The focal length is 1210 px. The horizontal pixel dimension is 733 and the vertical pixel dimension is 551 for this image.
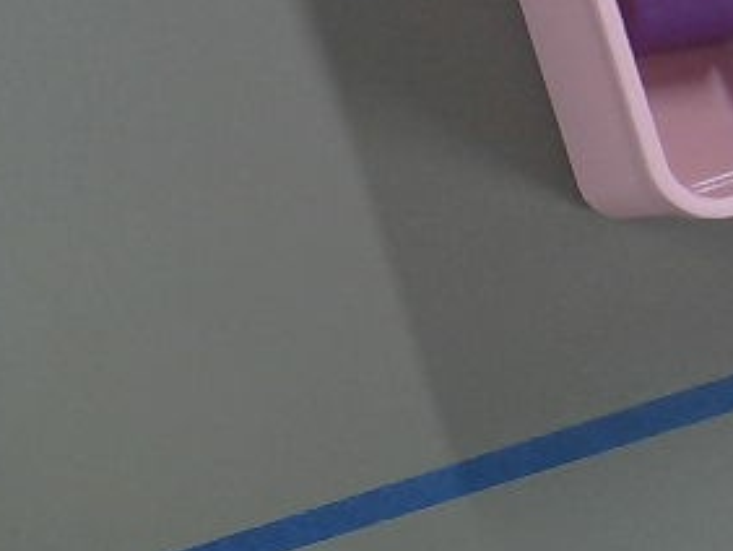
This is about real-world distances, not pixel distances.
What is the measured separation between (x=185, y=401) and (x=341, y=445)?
0.048 meters

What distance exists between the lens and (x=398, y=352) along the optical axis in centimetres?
35.7

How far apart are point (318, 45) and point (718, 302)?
13.8 cm

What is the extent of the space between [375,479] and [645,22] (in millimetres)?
147

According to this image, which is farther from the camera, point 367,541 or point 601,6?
point 367,541

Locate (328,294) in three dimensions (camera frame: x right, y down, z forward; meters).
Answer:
(-0.011, 0.006, 0.357)

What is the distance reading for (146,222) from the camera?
0.357 m

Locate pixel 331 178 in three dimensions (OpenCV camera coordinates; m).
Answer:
(-0.010, -0.028, 0.359)

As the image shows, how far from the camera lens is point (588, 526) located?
0.356 meters

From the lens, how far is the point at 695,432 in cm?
35.8

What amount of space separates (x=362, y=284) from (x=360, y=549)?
0.257 ft

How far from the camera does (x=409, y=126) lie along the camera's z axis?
36.0cm

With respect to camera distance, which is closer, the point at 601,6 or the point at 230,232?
the point at 601,6

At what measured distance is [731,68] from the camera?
0.363 m

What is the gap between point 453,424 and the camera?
35.6 centimetres

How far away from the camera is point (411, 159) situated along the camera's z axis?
0.360 m

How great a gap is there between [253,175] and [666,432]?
14.2 cm

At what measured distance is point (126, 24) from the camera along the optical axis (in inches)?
14.16

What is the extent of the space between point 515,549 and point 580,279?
3.20 inches

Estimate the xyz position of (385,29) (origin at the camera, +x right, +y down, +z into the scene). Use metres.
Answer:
(0.005, -0.071, 0.362)
